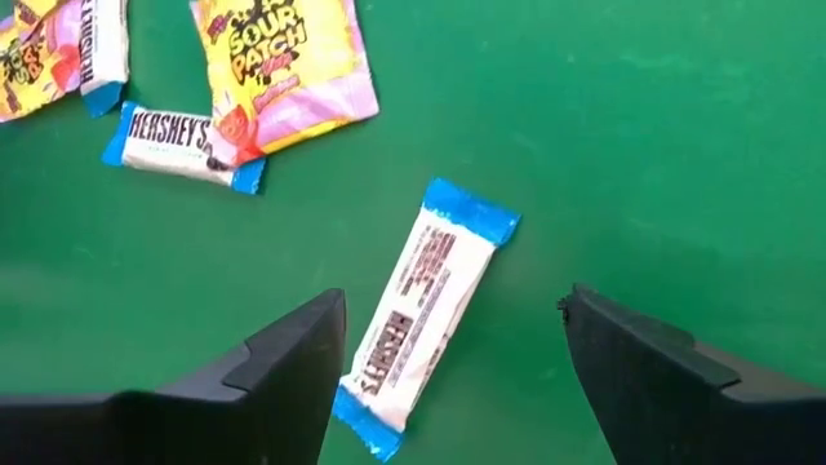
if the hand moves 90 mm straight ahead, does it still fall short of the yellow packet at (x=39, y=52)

Yes

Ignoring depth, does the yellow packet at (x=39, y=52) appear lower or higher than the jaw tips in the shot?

The yellow packet at (x=39, y=52) is higher in the shot.

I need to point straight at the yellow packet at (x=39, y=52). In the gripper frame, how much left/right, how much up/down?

You'd move 228 mm to the left and 68 mm up.

